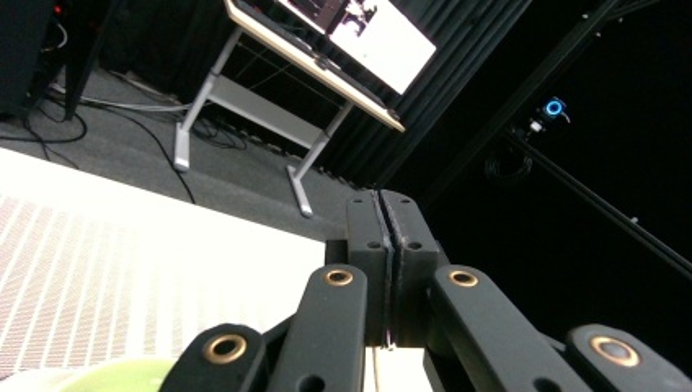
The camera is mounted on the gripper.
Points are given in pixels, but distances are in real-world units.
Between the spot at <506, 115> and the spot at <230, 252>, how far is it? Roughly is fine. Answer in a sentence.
Between the spot at <230, 252> and the spot at <506, 115>, the distance is 5 feet.
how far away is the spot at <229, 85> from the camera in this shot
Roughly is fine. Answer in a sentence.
By my estimate, the spot at <229, 85> is 6 feet from the camera.
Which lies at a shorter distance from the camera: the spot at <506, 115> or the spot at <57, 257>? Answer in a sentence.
For the spot at <506, 115> versus the spot at <57, 257>, closer to the camera is the spot at <57, 257>.
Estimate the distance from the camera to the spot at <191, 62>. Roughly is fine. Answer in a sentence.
Seen from the camera, the spot at <191, 62> lies at a depth of 7 feet.
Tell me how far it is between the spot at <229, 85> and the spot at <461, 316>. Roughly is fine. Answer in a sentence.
The distance of the spot at <229, 85> from the spot at <461, 316> is about 7 feet.
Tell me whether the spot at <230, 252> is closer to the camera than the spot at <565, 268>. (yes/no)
yes
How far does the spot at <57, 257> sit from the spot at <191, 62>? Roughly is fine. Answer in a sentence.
Between the spot at <191, 62> and the spot at <57, 257>, the distance is 7 feet.
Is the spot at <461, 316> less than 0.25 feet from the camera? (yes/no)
yes
